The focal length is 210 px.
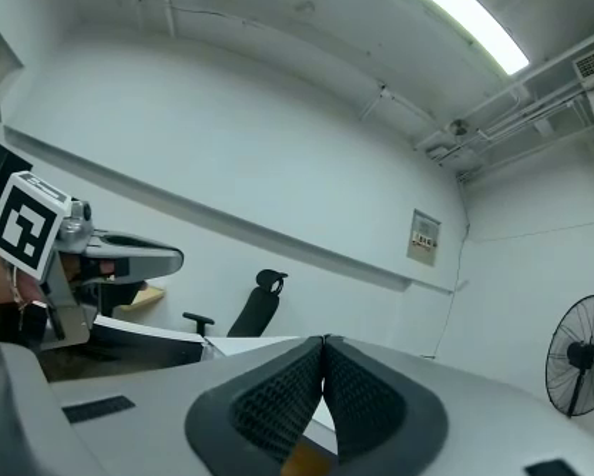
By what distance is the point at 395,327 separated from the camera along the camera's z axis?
6.715ft

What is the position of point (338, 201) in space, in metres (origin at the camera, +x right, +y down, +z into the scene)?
(0.369, -0.327, 1.868)

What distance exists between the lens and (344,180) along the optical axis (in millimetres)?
1902

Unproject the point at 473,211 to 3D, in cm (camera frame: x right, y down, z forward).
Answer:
(223.4, -31.5, 215.5)

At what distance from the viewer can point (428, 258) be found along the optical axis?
6.844 ft

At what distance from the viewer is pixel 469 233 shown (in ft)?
7.072

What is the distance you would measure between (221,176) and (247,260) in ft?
2.330

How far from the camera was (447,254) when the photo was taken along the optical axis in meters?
2.163

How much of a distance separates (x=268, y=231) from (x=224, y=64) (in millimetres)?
1709

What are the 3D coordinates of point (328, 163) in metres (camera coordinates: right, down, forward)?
(0.281, -0.691, 1.876)

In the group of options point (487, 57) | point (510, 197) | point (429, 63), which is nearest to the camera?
point (487, 57)

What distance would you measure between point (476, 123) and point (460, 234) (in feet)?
4.511

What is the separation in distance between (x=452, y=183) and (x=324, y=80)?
2.051 m

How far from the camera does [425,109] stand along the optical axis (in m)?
1.697

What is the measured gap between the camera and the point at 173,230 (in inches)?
64.35

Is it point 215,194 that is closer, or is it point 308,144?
point 215,194

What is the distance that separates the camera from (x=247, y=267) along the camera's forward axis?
5.788 feet

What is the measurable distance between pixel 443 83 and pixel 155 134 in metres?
2.684

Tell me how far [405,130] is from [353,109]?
659 millimetres

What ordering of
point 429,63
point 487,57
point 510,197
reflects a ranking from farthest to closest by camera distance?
point 510,197 > point 429,63 > point 487,57

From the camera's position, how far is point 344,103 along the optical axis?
78.32 inches

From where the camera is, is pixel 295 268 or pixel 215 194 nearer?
pixel 215 194

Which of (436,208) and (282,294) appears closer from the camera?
(282,294)
